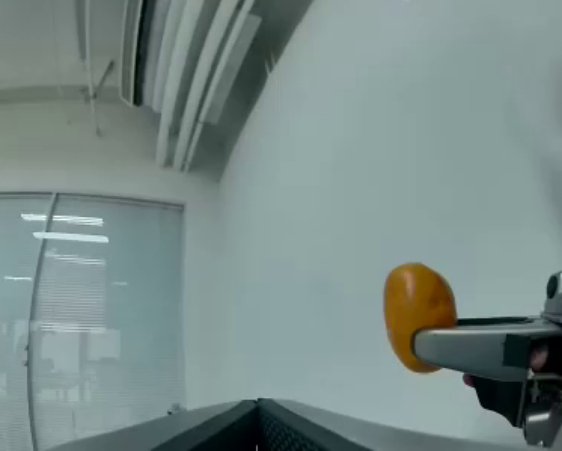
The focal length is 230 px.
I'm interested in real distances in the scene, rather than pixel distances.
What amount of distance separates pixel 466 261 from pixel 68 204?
2239 mm

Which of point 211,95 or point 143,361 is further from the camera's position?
point 211,95

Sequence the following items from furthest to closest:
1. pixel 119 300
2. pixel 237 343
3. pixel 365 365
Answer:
1. pixel 119 300
2. pixel 237 343
3. pixel 365 365

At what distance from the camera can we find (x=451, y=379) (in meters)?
0.300

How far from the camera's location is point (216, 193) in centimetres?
205.0

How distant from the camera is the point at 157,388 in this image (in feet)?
3.627

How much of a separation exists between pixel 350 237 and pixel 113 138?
225.7cm

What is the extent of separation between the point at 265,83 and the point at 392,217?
131.4 centimetres

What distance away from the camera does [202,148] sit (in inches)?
87.41

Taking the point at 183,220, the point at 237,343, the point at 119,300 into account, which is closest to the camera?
the point at 237,343

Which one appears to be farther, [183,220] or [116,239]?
[183,220]

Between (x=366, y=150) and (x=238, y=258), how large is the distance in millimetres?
937

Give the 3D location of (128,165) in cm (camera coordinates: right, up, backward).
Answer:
(-128.6, 58.2, -176.5)

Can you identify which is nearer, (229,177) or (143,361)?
(143,361)

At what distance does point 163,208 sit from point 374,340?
1801 mm

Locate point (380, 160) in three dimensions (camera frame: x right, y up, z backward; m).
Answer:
(0.250, 0.170, -0.573)

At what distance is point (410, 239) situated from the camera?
0.460m

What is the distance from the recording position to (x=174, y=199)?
1.821 meters

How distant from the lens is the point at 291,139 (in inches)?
39.54

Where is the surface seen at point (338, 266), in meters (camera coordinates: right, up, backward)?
(0.163, -0.111, -0.633)

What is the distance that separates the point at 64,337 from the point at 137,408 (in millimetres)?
691

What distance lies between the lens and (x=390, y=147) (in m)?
0.548

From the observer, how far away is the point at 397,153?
0.531 metres
